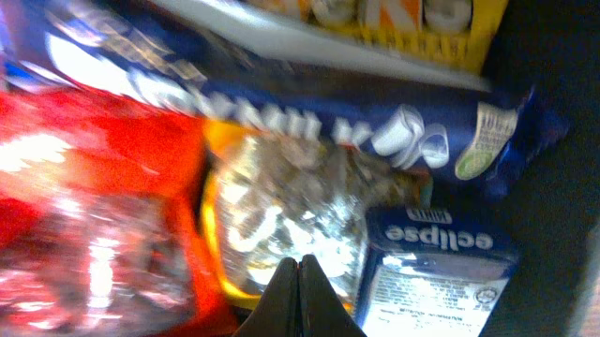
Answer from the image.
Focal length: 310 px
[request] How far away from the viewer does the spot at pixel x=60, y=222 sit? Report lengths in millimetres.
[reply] 101 mm
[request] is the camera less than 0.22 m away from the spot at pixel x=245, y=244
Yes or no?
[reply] yes
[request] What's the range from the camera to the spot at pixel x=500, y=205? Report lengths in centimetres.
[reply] 9.3 cm
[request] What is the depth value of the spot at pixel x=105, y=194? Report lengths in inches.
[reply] 4.0 in
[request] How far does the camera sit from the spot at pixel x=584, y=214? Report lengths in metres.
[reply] 0.072 m
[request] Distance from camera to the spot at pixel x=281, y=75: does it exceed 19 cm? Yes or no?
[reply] no
